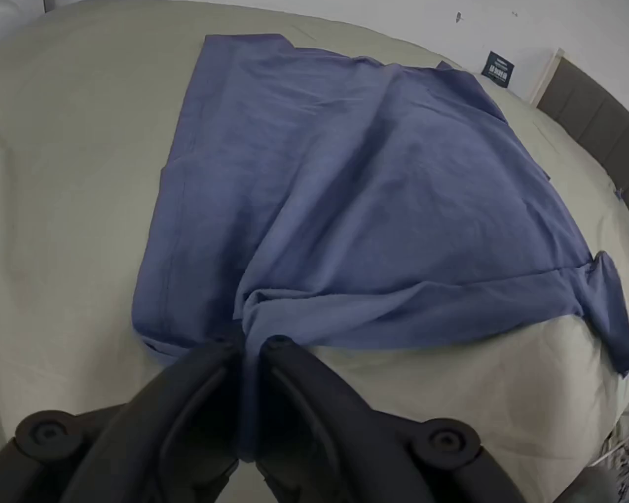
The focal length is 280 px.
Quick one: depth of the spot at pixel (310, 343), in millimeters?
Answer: About 141 mm.
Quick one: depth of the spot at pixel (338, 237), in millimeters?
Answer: About 177 mm.
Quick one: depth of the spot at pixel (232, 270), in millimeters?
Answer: About 148 mm.
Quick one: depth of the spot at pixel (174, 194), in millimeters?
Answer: About 163 mm.
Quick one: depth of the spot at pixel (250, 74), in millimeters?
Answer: About 268 mm.
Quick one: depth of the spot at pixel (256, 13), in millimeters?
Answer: About 540 mm.
